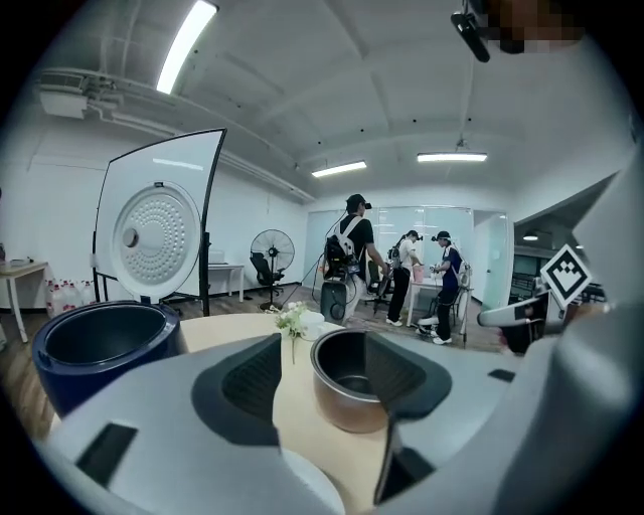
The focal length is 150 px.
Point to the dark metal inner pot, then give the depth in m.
<353, 378>, 0.34 meters
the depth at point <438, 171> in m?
2.68 meters
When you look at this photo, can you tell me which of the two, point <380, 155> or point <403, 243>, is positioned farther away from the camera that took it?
point <380, 155>
